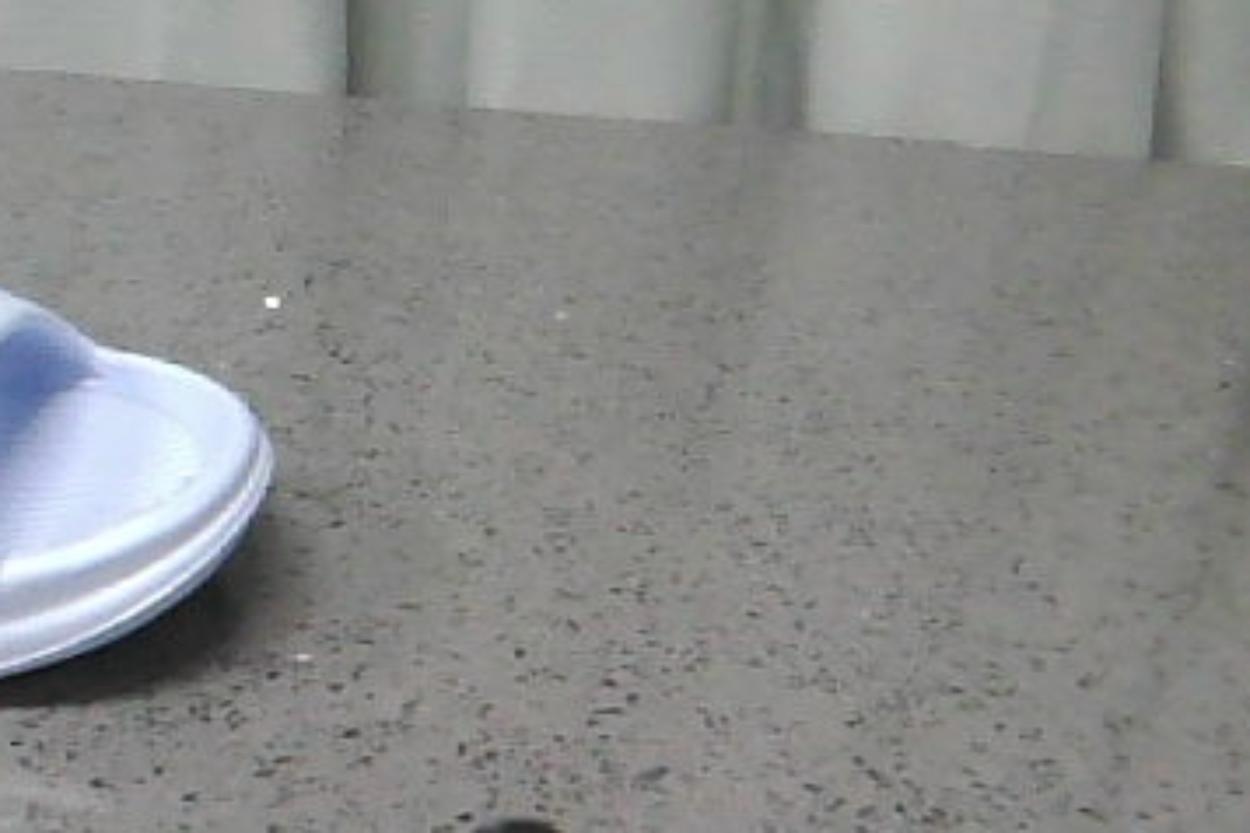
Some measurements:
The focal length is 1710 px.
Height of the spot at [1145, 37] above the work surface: 3.7 centimetres.
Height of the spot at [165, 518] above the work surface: 2.8 centimetres.
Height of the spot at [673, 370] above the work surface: 0.0 centimetres.
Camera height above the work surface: 15.8 centimetres.
